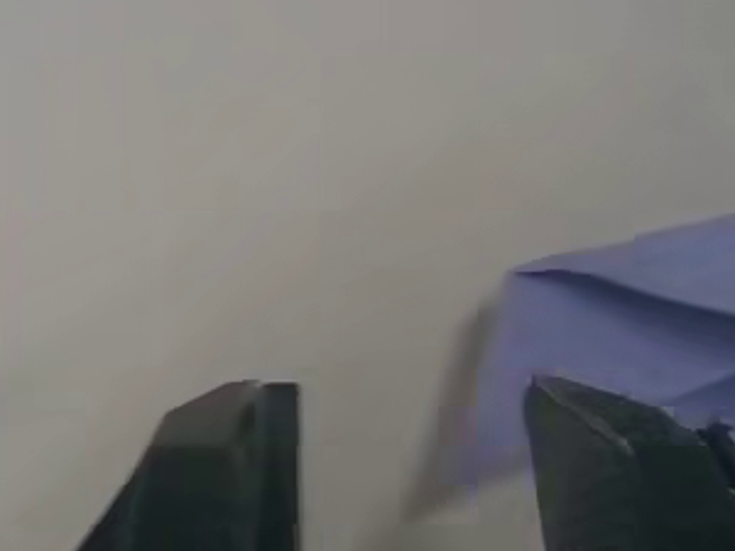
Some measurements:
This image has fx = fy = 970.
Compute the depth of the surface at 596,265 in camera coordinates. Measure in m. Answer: 0.16 m.
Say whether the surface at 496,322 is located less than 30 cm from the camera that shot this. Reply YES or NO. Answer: YES
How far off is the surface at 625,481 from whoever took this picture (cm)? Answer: Roughly 7 cm from the viewpoint.
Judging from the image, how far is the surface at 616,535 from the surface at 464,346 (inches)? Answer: roughly 3 in
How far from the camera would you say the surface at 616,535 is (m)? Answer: Around 0.07 m.
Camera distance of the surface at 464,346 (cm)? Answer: The camera is 15 cm from the surface at 464,346.
